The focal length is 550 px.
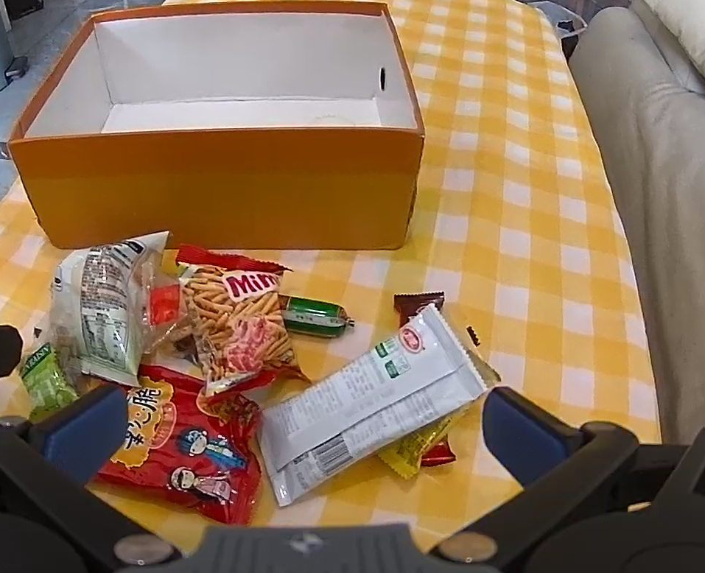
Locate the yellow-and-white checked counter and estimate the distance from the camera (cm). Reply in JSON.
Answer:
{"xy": [522, 220], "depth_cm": 46.3}

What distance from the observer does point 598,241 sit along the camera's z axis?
45.8 centimetres

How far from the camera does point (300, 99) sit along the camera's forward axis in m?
0.550

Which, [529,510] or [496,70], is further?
[496,70]

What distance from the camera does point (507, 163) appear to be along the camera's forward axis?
0.510m

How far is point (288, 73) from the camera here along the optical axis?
0.526 metres

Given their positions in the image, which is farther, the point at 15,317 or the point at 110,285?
the point at 15,317

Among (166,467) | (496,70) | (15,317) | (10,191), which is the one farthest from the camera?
(496,70)

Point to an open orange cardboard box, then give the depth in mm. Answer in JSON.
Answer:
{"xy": [228, 183], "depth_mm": 370}

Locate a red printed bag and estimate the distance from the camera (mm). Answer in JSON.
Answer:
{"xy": [187, 452], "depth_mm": 301}

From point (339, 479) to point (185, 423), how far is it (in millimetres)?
98

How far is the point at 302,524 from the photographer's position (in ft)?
0.996

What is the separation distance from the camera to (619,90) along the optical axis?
0.768m

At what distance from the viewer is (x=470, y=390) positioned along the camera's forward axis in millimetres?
293

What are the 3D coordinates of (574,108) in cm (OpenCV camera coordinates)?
(26.3, -20.4, 58.7)

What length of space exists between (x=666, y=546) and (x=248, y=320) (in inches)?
10.93

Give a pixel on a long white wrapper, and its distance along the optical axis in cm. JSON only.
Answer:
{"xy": [375, 412], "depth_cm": 30.4}

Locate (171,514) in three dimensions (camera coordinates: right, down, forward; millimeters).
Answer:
(-104, 136, 294)

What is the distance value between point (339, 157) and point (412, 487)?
21.6 cm

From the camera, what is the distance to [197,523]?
29.2cm

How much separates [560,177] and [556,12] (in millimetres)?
814
